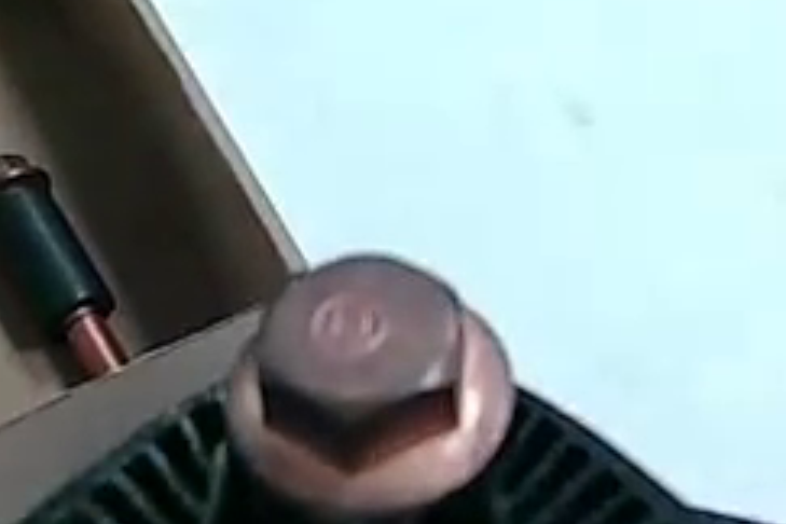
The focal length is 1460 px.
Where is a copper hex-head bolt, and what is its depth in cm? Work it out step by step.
Pixel: (370, 383)
Edge pixels: (308, 507), (439, 280)
Span in the image = √((439 − 308)² + (507 − 280)²) = 262 px
Real span ≈ 2.0 cm
Distance = focal length × real span / span in the image = 1460 × 2.0 / 262 = 11.1 cm
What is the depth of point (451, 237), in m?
0.371
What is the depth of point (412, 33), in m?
0.407
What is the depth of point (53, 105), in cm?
38.2
